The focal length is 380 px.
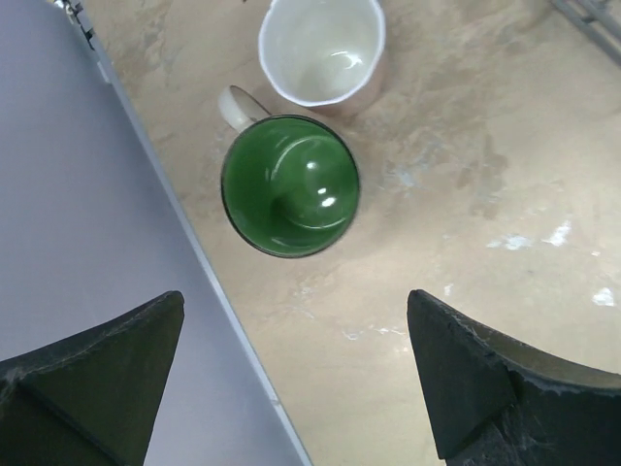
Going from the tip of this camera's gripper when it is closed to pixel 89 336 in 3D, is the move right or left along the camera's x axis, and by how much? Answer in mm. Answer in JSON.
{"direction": "left", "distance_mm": 50}

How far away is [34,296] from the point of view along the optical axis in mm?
265

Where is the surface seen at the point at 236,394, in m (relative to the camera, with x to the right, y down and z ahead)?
(-0.086, 0.172, 0.408)

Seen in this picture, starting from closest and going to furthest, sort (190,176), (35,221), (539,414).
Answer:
(539,414) < (35,221) < (190,176)

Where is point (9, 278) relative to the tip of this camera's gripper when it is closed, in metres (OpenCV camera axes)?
(-0.201, 0.004, 0.107)

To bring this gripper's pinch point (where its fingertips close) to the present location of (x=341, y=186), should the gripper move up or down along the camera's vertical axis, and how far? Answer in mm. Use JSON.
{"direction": "up", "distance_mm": 72}

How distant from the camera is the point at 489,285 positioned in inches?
13.93

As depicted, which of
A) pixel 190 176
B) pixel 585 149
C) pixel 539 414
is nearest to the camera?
pixel 539 414

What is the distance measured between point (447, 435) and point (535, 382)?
0.052 meters

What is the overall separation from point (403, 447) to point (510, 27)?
1.368 feet

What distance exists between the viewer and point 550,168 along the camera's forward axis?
1.069 ft

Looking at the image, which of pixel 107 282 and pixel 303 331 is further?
pixel 303 331

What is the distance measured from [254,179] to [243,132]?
6.5 centimetres

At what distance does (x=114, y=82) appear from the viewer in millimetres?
406

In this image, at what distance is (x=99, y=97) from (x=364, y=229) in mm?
328

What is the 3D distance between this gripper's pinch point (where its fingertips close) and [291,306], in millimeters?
257

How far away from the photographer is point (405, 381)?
38.8cm

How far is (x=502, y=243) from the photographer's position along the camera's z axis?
1.131ft

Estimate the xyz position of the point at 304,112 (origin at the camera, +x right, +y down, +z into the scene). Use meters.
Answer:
(-0.011, -0.119, 0.362)

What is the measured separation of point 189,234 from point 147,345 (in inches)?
12.28

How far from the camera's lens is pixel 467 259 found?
354mm

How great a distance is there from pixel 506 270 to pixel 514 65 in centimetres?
18.0

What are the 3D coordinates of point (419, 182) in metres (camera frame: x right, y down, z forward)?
(0.097, -0.051, 0.351)

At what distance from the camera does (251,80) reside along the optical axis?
1.207 feet

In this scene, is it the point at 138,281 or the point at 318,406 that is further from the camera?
the point at 318,406

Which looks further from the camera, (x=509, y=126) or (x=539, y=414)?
(x=509, y=126)

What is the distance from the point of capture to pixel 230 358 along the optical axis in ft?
1.388
